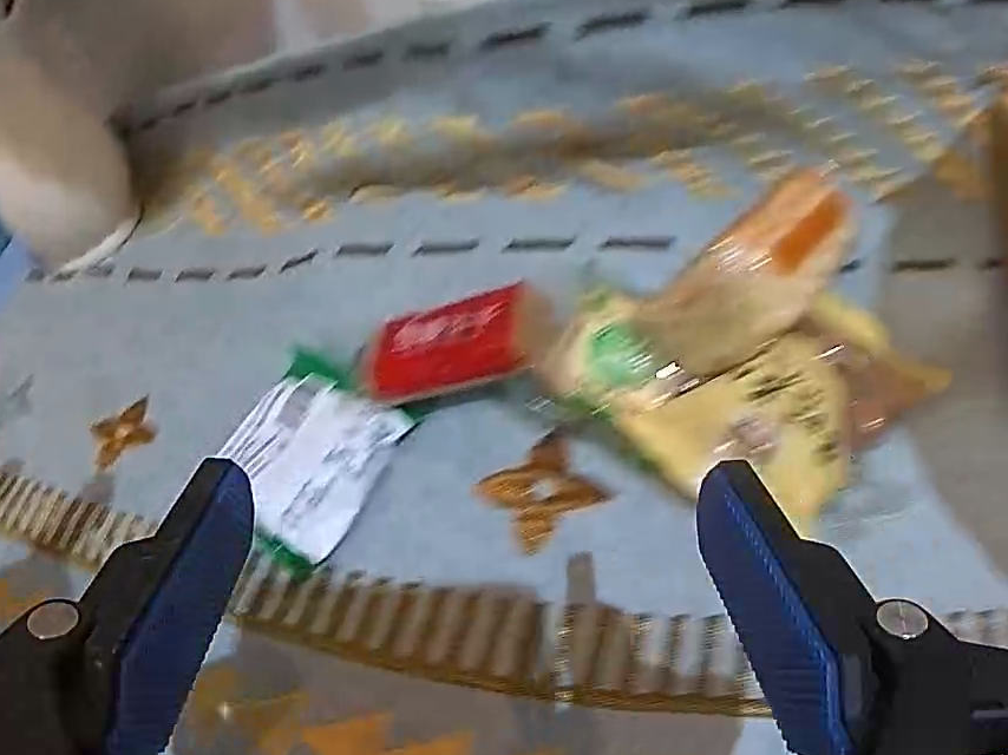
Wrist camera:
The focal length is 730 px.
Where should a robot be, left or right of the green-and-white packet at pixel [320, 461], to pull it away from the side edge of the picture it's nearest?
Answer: Right.
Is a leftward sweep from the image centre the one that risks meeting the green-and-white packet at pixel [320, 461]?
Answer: Yes.
